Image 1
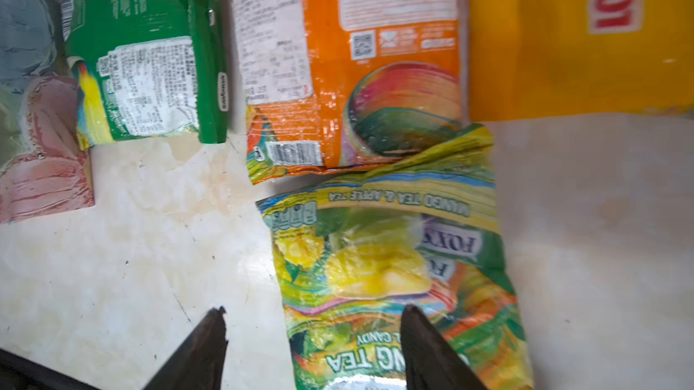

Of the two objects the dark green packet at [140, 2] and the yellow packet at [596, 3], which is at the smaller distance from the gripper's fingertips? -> the yellow packet
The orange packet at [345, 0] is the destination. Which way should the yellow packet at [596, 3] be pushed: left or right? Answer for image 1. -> left
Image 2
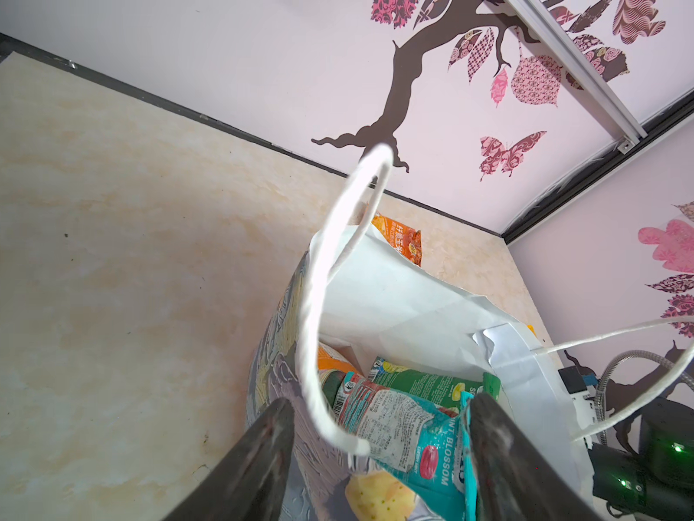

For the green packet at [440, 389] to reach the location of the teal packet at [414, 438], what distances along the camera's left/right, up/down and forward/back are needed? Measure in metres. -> 0.033 m to the left / 0.002 m down / 0.068 m back
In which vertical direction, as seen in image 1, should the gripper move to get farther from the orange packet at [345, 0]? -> down
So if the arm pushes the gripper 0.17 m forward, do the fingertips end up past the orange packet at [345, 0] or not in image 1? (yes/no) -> yes
